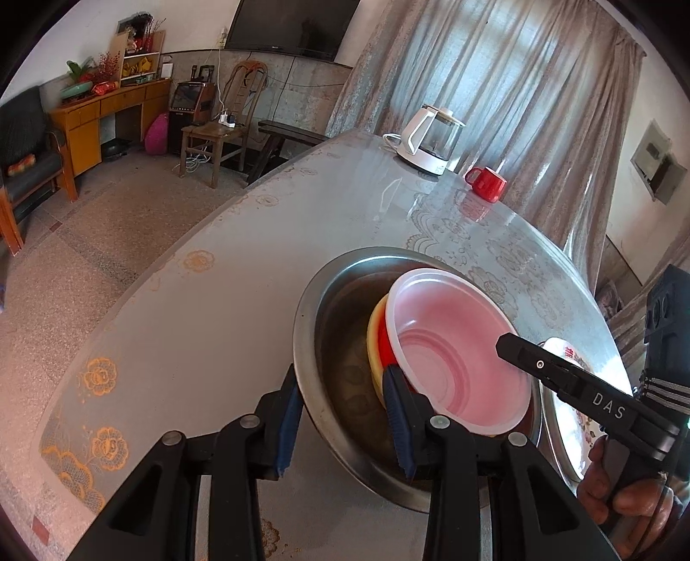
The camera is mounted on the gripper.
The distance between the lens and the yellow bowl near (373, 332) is 5.2 in.
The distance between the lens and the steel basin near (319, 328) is 5.1 in.
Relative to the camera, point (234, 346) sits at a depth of 6.2 in.
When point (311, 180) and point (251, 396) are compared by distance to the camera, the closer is point (251, 396).
